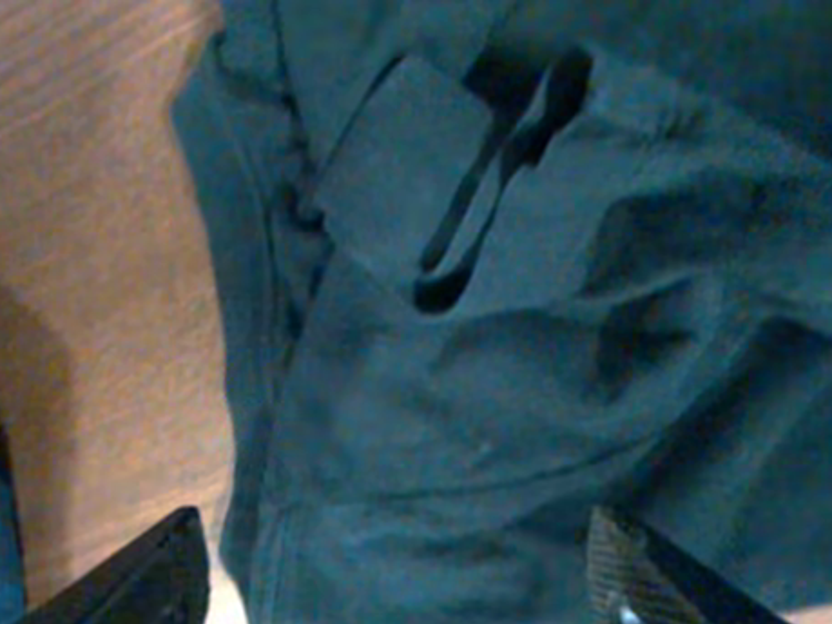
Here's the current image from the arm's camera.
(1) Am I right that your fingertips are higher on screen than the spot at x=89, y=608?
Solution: Yes.
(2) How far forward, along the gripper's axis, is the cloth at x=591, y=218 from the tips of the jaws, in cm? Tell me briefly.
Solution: Estimated 7.1 cm.
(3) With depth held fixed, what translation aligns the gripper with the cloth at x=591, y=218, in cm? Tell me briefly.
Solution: It needs 4.7 cm right and 3.3 cm up.
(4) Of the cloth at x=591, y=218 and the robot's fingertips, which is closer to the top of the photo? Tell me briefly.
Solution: The cloth at x=591, y=218 is nearer the top of the photo than the robot's fingertips.
